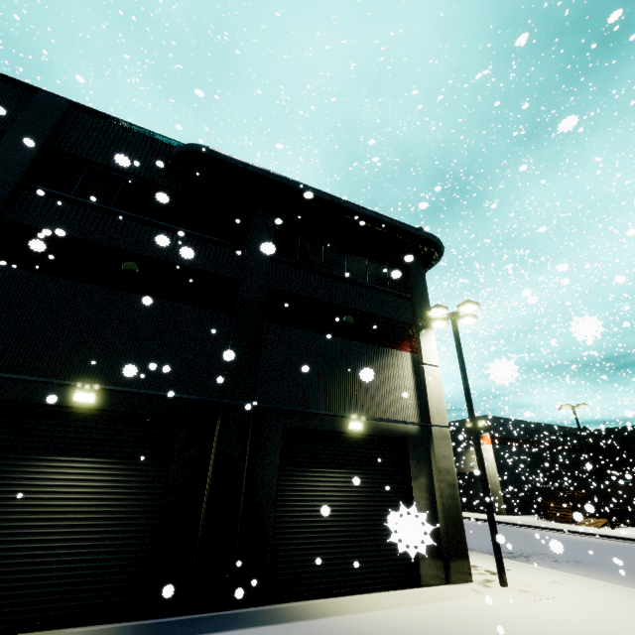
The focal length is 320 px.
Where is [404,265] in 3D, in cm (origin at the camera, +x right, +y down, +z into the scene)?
(439, -263, 1605)

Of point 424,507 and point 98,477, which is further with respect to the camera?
point 424,507

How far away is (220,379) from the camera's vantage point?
5.44m

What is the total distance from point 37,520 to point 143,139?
1280 centimetres

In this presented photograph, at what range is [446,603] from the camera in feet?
28.0

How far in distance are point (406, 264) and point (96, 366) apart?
1354cm

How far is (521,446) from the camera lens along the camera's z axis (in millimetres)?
40906

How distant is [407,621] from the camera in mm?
7328

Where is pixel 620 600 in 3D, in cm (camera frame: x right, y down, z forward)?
(877, 820, 919)

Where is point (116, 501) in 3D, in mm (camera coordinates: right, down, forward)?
(-5067, 4642, 8008)

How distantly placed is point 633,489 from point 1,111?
49407 millimetres

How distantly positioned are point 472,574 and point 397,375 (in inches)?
291

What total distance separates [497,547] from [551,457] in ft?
138

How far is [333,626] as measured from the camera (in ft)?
22.9

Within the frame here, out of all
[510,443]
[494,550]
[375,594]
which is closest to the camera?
[375,594]

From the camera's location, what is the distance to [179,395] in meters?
9.05

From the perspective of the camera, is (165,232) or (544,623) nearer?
(544,623)

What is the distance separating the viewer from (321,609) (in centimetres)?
787

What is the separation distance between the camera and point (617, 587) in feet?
34.0

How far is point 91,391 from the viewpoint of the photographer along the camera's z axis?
8453 mm

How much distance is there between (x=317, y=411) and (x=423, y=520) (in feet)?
31.9

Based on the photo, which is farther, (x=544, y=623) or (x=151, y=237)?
(x=151, y=237)

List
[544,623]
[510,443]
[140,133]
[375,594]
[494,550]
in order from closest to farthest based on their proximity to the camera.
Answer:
[544,623]
[375,594]
[494,550]
[140,133]
[510,443]
